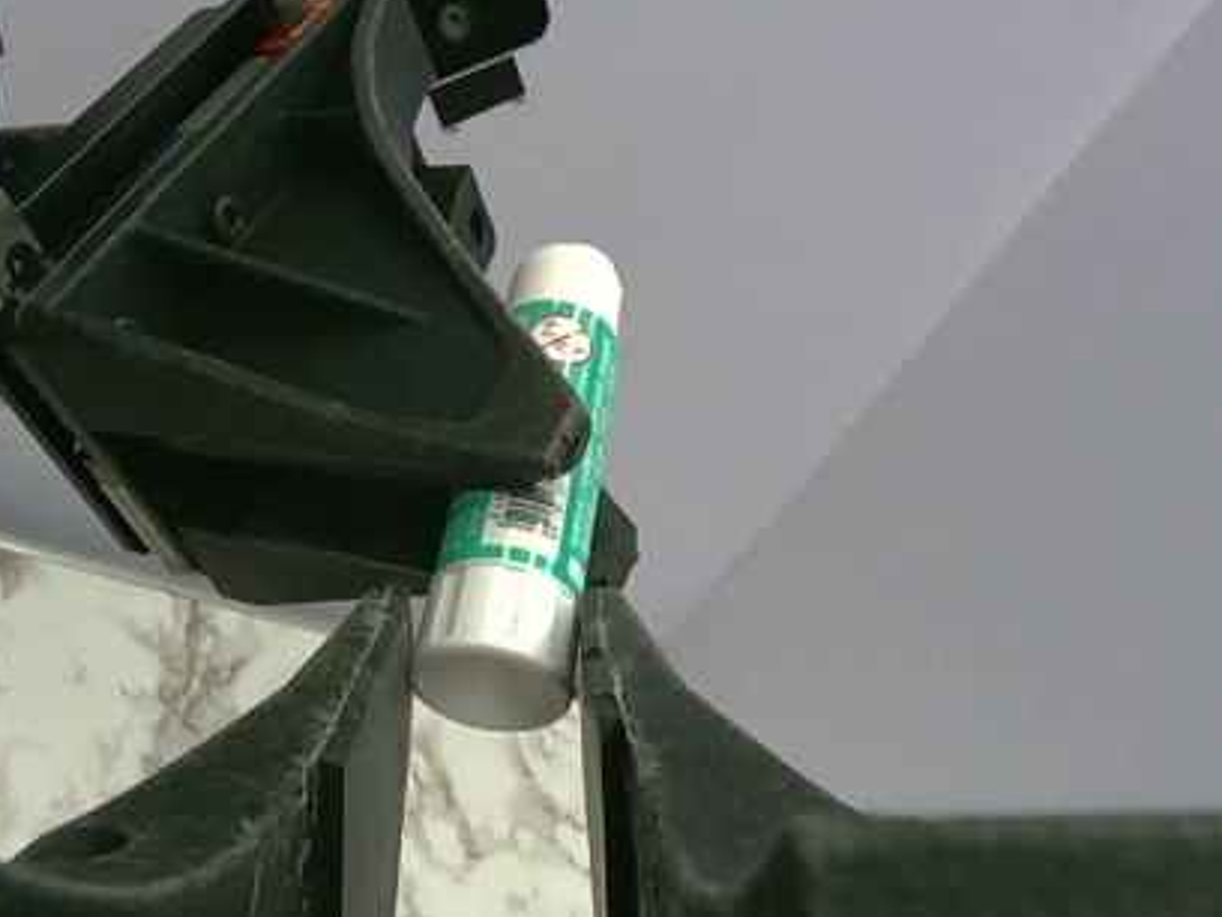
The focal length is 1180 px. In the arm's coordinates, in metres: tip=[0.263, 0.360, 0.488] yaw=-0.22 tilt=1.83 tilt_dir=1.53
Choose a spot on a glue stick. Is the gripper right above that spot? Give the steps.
Glue stick: at (513, 567)
Spot straight below the gripper: (505, 618)
Offset right in the image ≈ -0.005 m
Offset up in the image ≈ -0.004 m
Image right, in the arm's axes = (cos(yaw), sin(yaw)) = (cos(-0.22), sin(-0.22)) = (0.976, -0.218)
Image up, in the arm's axes = (-sin(yaw), cos(yaw)) = (0.218, 0.976)
Move = offset right * image right + offset up * image up = -0.005 * (0.976, -0.218) + (-0.004) * (0.218, 0.976) = (-0.006, -0.003) m
Goal = tip + move = (0.263, 0.360) + (-0.006, -0.003) = (0.257, 0.357) m
Distance to move = sqrt((-0.006)^2 + (-0.003)^2) = 0.007 m
Lined up (within 0.02 m)? 0.007 < 0.02, so yes
